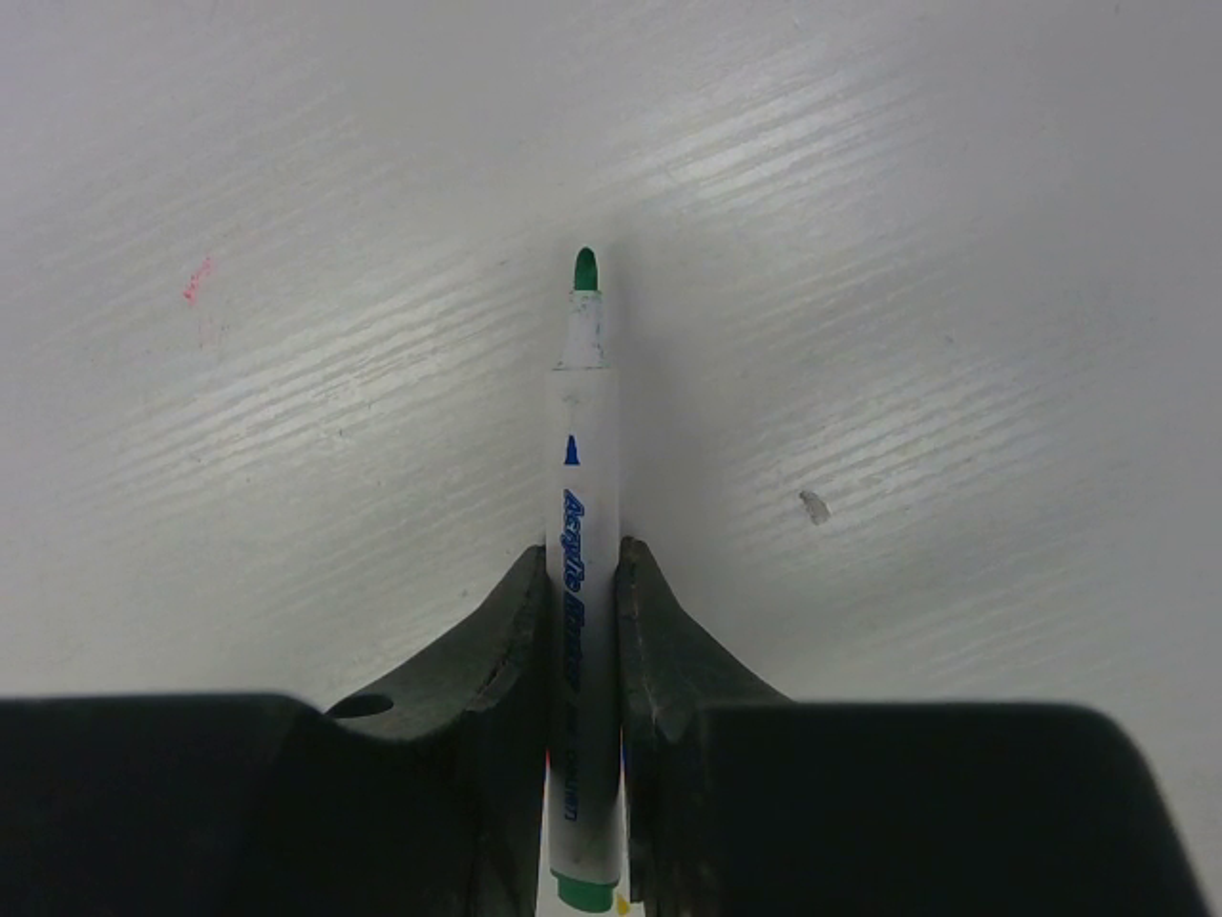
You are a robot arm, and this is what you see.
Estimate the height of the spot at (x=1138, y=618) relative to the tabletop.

Its height is 0.0 centimeters.

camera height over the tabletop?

The camera is at 14.1 centimeters.

